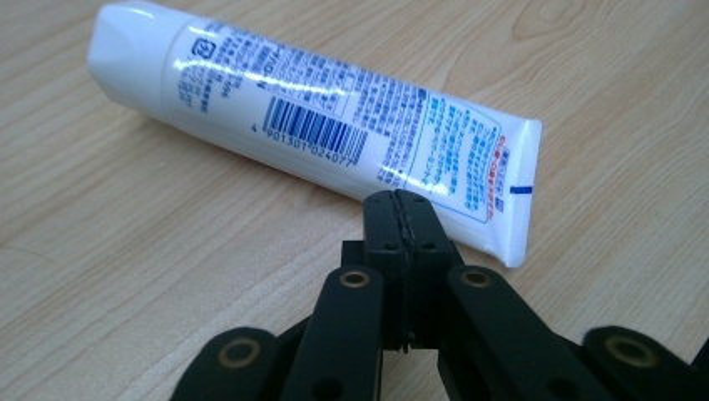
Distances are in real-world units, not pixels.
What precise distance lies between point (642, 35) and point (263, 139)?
0.624ft

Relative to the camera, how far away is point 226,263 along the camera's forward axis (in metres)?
0.12

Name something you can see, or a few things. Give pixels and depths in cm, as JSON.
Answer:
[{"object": "tube", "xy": [308, 126], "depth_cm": 11.4}]

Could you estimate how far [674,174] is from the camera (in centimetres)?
14.9

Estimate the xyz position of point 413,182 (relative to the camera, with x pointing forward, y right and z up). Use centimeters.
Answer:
(11.9, 1.9, 0.6)

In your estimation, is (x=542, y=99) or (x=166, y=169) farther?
(x=542, y=99)

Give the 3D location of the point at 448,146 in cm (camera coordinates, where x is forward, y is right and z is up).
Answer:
(12.5, 3.2, 1.9)

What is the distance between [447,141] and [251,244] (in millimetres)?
77

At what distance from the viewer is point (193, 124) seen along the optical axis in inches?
4.66

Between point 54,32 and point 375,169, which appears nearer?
point 375,169

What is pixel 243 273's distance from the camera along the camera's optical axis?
0.407 ft

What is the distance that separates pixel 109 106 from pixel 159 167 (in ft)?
0.12

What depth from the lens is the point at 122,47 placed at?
0.11m

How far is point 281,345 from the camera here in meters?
0.06

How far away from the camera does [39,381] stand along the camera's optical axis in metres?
0.11

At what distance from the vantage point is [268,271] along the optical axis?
125mm

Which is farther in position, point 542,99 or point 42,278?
point 542,99

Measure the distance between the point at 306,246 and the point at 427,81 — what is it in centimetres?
8.9
